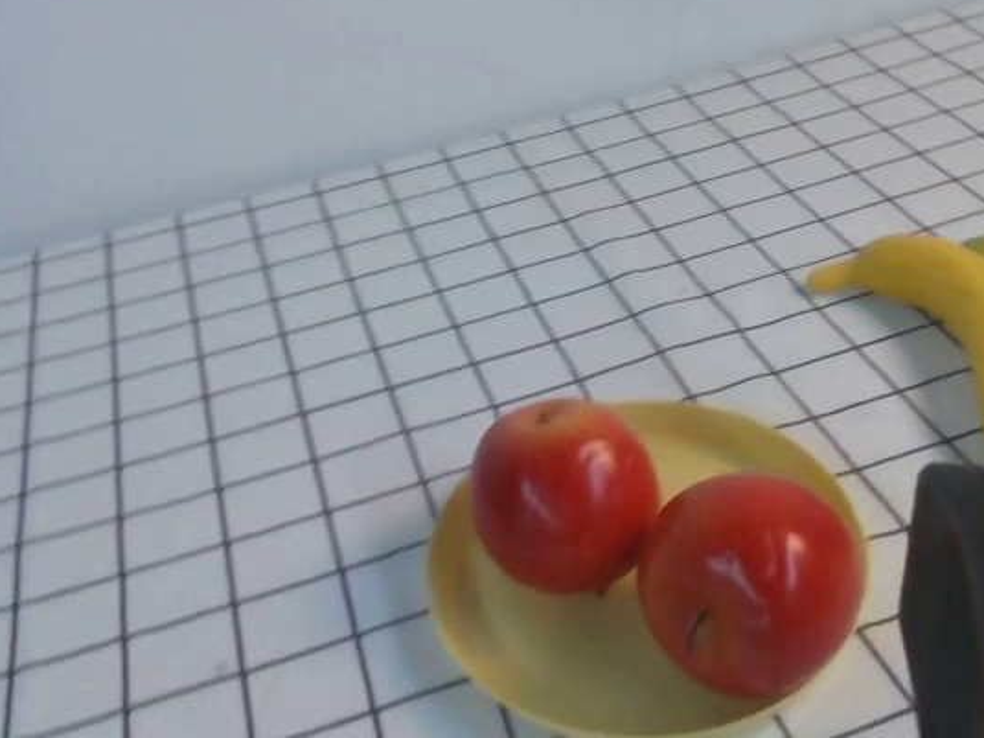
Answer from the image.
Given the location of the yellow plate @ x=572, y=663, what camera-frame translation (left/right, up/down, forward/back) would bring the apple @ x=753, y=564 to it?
2.4 inches to the left, 2.1 inches down, 2.6 inches forward
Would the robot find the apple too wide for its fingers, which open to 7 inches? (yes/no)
No
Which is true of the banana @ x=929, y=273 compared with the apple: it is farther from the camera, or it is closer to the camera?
Farther
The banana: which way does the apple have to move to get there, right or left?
Right
